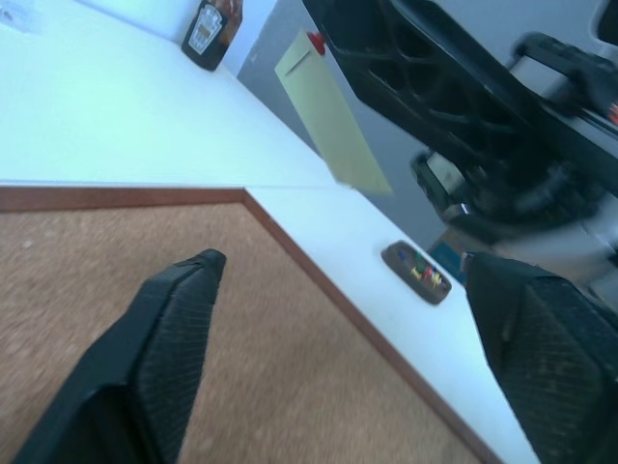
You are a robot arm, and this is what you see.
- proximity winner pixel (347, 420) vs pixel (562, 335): Pixel (562, 335)
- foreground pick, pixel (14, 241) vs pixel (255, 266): Pixel (14, 241)
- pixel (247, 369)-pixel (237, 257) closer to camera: Pixel (247, 369)
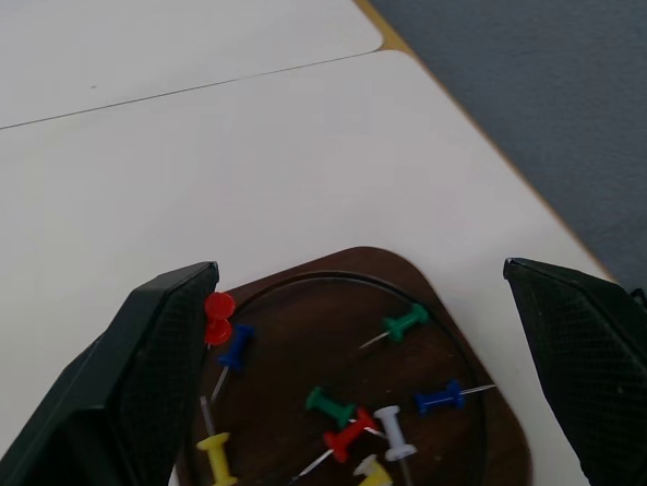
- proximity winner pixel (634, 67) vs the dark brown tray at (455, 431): The dark brown tray at (455, 431)
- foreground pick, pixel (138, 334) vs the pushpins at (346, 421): Pixel (138, 334)
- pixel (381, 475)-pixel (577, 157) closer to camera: Pixel (381, 475)
